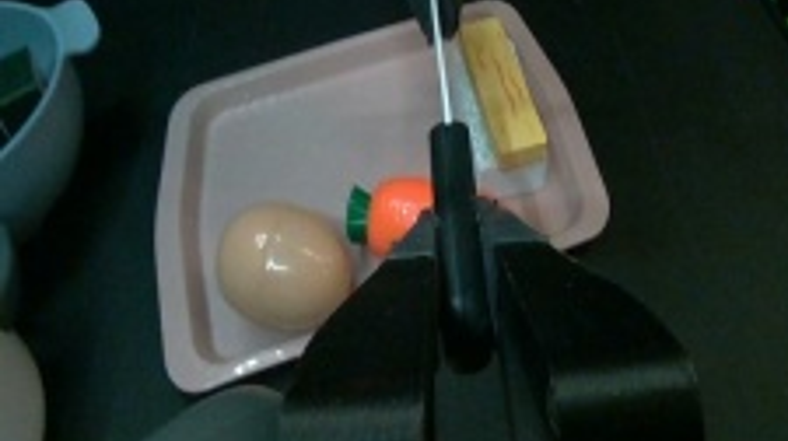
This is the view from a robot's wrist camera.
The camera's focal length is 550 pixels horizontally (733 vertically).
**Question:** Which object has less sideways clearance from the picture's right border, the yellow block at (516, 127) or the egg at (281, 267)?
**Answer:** The yellow block

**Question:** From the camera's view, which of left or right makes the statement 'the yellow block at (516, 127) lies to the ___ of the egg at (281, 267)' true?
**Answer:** Right

